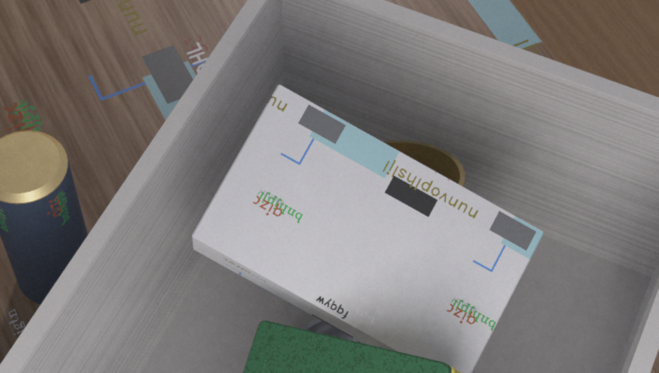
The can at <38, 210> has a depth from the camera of 0.762 m.
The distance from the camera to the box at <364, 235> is 0.684 m.
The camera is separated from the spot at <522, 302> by 0.865 m.
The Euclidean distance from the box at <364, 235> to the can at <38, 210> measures 0.208 m.
